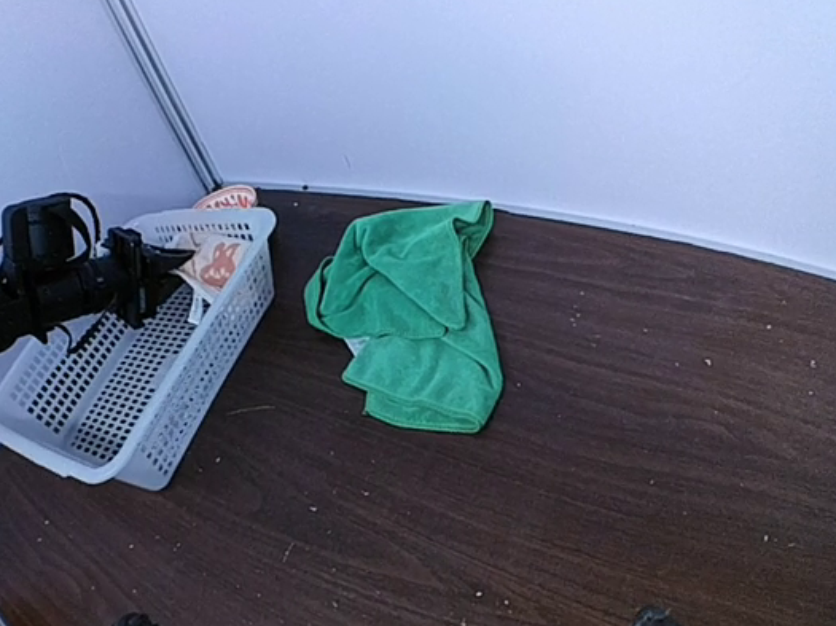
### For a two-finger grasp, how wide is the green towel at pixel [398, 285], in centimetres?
18.0 cm

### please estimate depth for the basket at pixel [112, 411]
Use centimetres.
57.8 cm

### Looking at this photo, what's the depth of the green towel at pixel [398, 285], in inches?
21.3 in

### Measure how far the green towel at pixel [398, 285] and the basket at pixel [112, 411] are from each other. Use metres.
0.362 m

